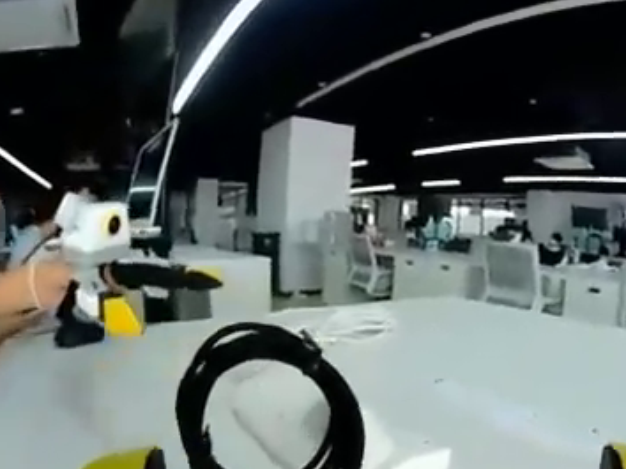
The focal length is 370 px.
Is the distance from the camera to the spot at pixel (575, 108) smaller than the distance from the camera to the spot at pixel (229, 308)? (Y/N)
N

please estimate depth for the spot at pixel (455, 455)
Reply in plain English.
0.9 ft or so.

Estimate depth: the spot at pixel (435, 156). Reply in plain English.
16.7 ft or so.

depth from camera for the spot at pixel (87, 230)
Reply in plain English.
Maybe 1.2 ft.

Which is farther from the spot the photo was taken from, the spot at pixel (432, 278) or the spot at pixel (526, 443)? Reply in plain English.
The spot at pixel (432, 278), by depth.

